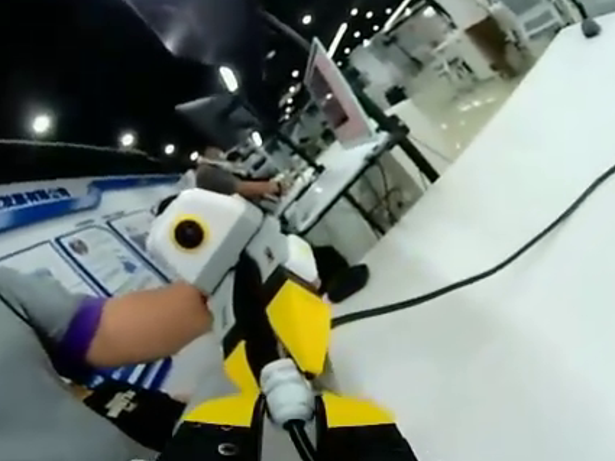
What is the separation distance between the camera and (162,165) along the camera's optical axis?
3795mm

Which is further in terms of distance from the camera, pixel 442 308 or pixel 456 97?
pixel 456 97

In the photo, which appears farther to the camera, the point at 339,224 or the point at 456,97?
the point at 456,97

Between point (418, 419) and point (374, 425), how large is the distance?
21.3cm

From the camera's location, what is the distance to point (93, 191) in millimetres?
2270

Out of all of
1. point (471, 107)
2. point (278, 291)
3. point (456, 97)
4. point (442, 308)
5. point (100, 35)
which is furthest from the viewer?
point (456, 97)

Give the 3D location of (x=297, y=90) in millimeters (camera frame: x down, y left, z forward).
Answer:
(-2647, 144, 5365)

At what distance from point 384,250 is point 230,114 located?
1209 millimetres

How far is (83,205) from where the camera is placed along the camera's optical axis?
2033mm

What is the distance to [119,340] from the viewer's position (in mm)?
318

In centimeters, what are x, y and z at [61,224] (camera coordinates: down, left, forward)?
(-7.1, 176.7, 170.2)

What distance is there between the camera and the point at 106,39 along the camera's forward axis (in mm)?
1708

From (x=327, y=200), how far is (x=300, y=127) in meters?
4.991

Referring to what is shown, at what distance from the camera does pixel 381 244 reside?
1.987 feet

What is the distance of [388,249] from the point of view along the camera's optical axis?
1.856 feet

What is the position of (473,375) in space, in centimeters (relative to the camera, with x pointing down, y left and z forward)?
(12.8, -15.6, 22.9)

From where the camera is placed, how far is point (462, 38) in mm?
3019

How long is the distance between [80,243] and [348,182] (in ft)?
6.731

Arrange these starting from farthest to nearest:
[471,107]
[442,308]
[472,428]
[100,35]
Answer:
[471,107]
[100,35]
[442,308]
[472,428]

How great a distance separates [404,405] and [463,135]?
3322 mm

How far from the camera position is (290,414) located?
10.1cm

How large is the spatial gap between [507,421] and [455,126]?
12.410ft

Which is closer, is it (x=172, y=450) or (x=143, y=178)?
(x=172, y=450)
